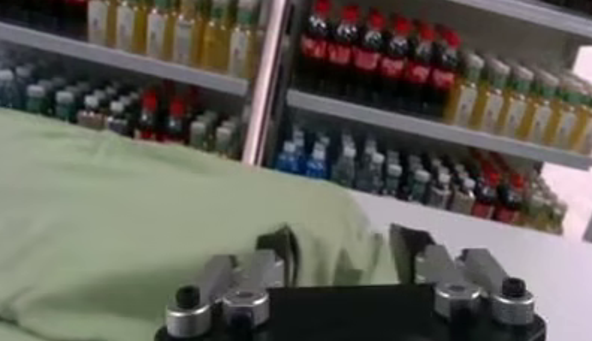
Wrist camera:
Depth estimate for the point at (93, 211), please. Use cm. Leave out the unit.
39.8

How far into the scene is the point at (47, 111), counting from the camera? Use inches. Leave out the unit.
56.6

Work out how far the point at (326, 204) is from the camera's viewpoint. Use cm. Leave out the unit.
48.9

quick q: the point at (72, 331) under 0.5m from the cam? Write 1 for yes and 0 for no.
1

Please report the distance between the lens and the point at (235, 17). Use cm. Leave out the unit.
134.1

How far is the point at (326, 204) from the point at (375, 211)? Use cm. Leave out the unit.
5.6

